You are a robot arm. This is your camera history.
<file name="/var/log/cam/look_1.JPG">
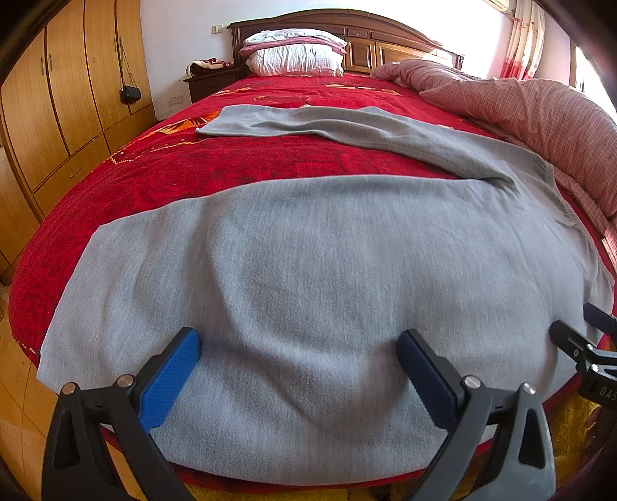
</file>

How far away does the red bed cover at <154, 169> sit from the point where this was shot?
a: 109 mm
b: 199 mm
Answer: b
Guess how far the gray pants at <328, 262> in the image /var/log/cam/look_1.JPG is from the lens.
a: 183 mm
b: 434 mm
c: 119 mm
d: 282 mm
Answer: c
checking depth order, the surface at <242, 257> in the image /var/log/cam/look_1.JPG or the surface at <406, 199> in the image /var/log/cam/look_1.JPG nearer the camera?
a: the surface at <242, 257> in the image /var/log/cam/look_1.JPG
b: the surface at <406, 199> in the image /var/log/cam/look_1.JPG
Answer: a
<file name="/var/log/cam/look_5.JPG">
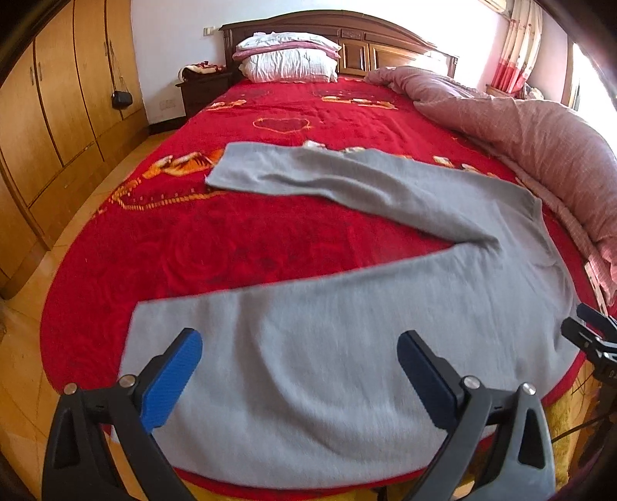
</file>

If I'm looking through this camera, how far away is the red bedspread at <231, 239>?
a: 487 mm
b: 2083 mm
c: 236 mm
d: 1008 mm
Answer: c
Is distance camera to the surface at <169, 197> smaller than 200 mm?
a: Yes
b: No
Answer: b
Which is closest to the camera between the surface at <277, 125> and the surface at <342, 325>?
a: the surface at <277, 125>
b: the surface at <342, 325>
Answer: b
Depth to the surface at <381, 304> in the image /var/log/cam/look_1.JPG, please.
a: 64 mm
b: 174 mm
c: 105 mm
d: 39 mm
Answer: c
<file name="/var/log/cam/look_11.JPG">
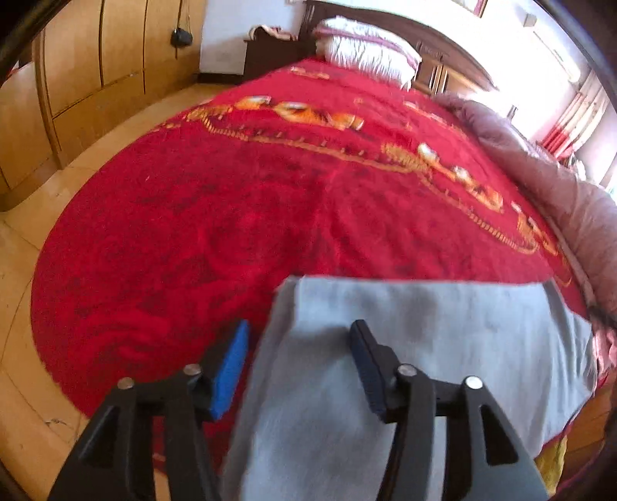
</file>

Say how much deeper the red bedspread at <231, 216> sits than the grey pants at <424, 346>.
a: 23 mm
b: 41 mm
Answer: b
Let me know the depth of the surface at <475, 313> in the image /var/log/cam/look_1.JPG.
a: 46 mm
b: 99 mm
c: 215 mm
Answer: b
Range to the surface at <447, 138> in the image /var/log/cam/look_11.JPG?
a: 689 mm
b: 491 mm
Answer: b
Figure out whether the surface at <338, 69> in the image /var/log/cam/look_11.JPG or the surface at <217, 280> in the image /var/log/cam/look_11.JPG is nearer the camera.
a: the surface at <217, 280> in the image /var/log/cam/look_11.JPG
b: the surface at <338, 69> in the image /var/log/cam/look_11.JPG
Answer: a
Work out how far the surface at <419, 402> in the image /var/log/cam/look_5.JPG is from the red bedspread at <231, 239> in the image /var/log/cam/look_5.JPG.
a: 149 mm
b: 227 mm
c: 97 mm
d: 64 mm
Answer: b
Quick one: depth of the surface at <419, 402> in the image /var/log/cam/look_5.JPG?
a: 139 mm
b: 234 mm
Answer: a
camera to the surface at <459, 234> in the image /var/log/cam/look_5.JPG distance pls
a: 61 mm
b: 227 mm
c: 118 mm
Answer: b
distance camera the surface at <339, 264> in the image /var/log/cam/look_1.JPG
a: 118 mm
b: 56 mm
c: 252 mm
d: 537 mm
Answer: a
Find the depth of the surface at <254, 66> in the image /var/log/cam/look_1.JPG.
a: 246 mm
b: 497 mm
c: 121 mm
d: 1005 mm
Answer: d
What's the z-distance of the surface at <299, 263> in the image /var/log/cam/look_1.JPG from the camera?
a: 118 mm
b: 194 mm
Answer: a
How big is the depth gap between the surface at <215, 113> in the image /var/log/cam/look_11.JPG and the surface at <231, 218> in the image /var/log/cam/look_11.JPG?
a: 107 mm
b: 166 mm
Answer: a
